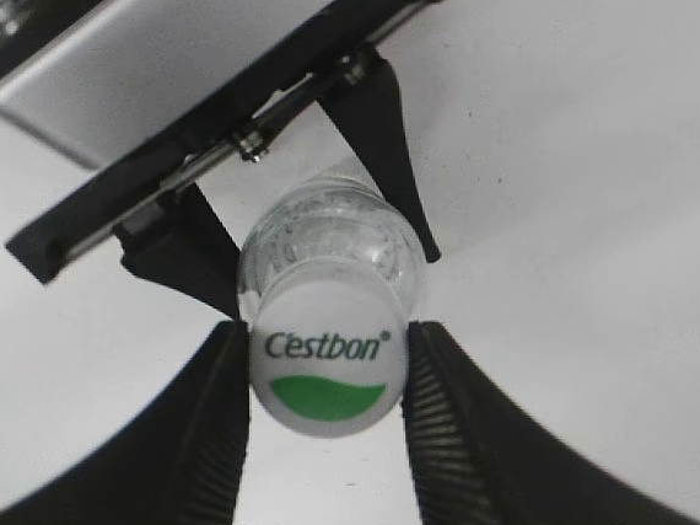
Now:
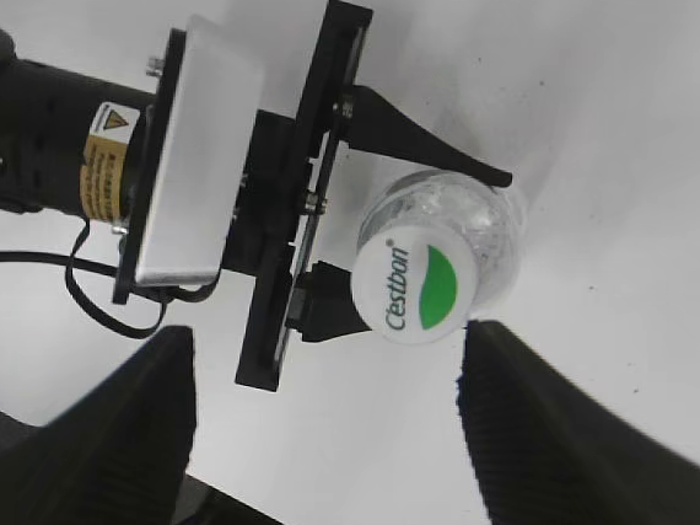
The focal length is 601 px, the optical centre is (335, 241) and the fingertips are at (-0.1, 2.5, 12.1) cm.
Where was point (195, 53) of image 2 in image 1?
out of view
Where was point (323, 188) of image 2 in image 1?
[271, 136]
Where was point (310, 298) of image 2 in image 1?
[167, 227]
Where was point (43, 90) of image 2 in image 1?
out of view
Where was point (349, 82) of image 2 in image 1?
[371, 44]
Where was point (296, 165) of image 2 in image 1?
[261, 88]
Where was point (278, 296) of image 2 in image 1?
[128, 198]
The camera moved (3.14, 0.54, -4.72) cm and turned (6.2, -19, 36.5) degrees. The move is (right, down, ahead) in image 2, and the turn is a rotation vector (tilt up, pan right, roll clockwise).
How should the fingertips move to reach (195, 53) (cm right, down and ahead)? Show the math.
In image 1: out of view, so can't triangulate
Depth ≈ 15.0 cm
Right of the camera = (x - centre x) · depth / focal length = (195 - 335) · 15.0 / 601 = -3.5 cm
Down from the camera = (y - centre y) · depth / focal length = (53 - 241) · 15.0 / 601 = -4.7 cm
From the fingertips = (right, down, depth) - fingertips = (-3.5, -4.7, 15.0) - (-0.1, 2.5, 12.1) = (-3.4, -7.2, 2.9) cm
Between the fingers? no
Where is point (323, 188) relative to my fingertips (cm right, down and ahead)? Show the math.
In image 1: (271, 136)
Lens distortion: small
With the camera's turn undone = (271, 136) rotated by (-6.2, 19, -36.5) degrees = (429, 194)
Shift in x = 429 - 323 = 106 px
Pixels from centre = 429 - 335 = 94 px
Depth = (focal length · move right - pixels from centre · move ahead) / shift = (601 · 3.14 - 94 · (-4.72)) / 106 = (1887.14 - (-443.68)) / 106 = 2330.82 / 106 = 22.0 cm
Right of the camera = (x - centre x) · depth / focal length = (323 - 335) · 22.0 / 601 = -0.4 cm
Down from the camera = (y - centre y) · depth / focal length = (188 - 241) · 22.0 / 601 = -1.9 cm
From the fingertips = (right, down, depth) - fingertips = (-0.4, -1.9, 22.0) - (-0.1, 2.5, 12.1) = (-0.3, -4.4, 9.9) cm
Between the fingers? no
